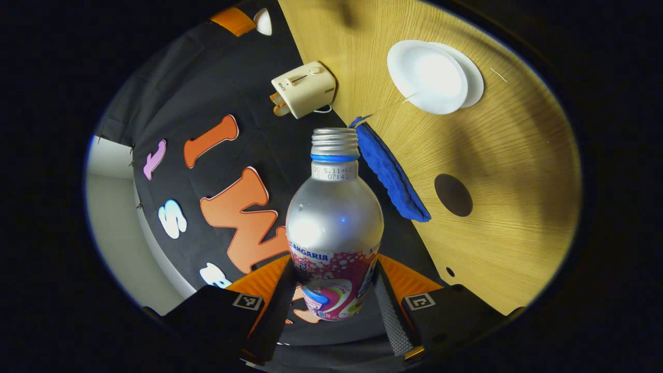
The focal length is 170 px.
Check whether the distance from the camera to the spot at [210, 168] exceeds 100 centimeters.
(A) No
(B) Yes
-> A
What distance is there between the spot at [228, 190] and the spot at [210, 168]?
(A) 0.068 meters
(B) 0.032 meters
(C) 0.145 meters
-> C
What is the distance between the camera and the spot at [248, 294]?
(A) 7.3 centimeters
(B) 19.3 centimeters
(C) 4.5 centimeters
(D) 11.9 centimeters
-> A
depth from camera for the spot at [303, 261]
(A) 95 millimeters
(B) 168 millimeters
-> A
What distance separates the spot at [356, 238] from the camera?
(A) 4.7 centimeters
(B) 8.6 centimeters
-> B
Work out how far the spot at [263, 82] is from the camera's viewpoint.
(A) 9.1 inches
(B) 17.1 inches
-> B
